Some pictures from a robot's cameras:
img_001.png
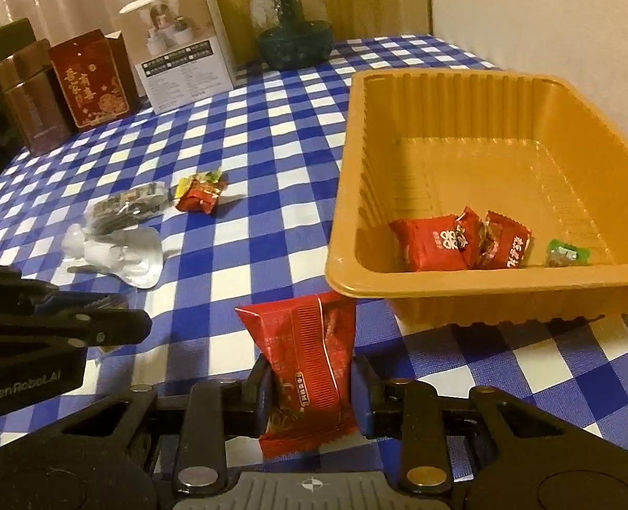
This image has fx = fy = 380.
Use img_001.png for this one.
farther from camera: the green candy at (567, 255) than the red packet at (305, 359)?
Yes.

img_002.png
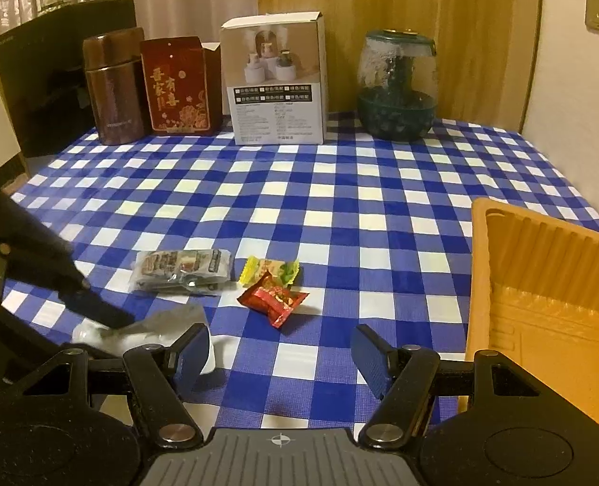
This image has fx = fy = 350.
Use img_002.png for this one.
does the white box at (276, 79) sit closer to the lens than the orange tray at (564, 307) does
No.

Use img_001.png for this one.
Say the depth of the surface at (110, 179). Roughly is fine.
16in, roughly.

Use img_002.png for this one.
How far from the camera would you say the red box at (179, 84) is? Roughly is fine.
The red box at (179, 84) sits about 19in away.

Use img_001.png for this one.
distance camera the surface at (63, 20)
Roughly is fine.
It's about 43in away.

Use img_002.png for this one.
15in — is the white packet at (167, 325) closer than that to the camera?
Yes.

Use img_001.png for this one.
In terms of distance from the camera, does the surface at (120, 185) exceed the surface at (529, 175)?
Yes.

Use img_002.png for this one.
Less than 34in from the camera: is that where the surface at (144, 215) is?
Yes.

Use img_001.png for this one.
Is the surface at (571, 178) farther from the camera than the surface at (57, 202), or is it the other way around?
My answer is the surface at (57, 202).

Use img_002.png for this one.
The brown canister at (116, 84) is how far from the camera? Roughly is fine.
I'd estimate 19in.

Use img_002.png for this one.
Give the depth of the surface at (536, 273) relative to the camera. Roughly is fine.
That's 10in.

